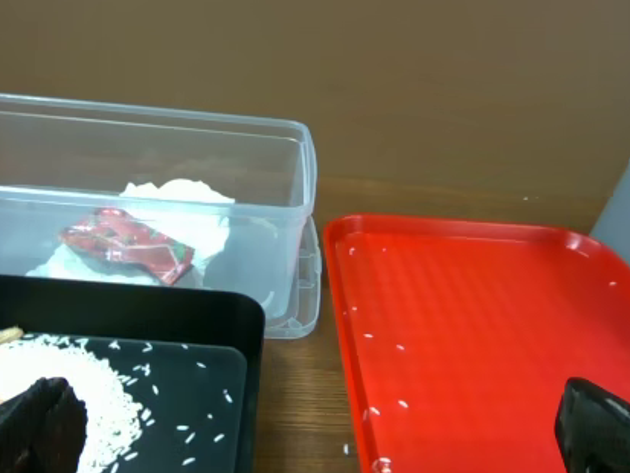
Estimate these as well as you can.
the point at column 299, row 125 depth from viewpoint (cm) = 44.4
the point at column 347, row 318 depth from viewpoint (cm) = 38.3
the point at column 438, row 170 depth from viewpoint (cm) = 62.8
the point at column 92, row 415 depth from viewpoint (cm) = 28.5
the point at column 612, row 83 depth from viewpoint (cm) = 58.5
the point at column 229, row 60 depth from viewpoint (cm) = 54.8
